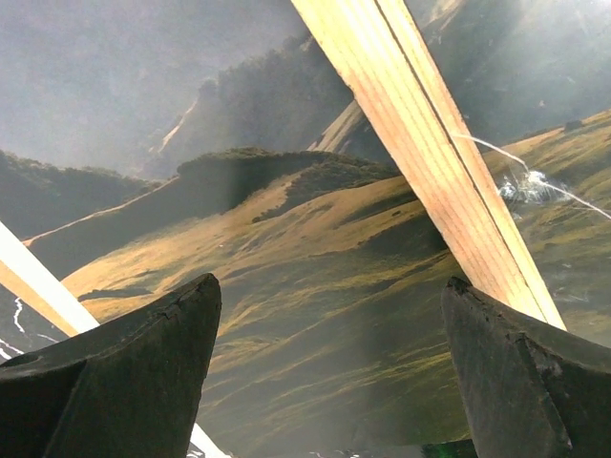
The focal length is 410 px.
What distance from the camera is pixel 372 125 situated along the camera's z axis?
12.2 centimetres

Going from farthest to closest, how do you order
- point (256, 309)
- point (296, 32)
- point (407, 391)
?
point (407, 391) → point (256, 309) → point (296, 32)

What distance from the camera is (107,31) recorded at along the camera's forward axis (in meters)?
0.12

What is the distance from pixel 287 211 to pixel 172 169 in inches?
1.64

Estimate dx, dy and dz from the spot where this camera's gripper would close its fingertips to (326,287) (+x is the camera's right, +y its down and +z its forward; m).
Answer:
(0.000, 0.005, 0.020)

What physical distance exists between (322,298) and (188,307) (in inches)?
2.68

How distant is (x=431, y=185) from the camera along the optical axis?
12.7cm

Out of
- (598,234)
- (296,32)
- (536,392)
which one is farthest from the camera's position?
(598,234)

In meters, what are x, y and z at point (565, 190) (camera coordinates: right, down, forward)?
(0.084, -0.012, 0.126)

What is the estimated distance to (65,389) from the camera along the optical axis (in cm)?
6.7

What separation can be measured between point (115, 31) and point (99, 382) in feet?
0.31

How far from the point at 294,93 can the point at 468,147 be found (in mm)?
54

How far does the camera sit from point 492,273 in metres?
0.14

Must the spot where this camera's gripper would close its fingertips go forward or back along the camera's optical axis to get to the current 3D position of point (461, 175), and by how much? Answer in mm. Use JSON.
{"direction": "back", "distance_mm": 25}

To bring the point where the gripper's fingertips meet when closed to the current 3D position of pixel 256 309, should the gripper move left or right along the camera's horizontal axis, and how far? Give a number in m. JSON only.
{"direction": "left", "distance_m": 0.030}

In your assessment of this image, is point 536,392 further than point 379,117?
No

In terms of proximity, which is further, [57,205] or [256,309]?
[256,309]

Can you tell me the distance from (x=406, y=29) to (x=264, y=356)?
0.16 meters

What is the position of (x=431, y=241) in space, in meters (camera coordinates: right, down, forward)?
(0.046, 0.005, 0.148)

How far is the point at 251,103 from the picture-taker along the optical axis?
0.411 feet

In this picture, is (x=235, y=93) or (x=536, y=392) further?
(x=235, y=93)

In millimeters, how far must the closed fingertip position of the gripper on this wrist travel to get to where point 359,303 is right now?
30

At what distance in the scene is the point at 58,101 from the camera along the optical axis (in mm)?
134

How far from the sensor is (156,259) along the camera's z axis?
0.17m

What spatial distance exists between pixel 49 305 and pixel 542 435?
0.21 meters

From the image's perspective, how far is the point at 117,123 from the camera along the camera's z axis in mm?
136

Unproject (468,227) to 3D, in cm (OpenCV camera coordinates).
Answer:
(5.4, 0.0, 13.3)
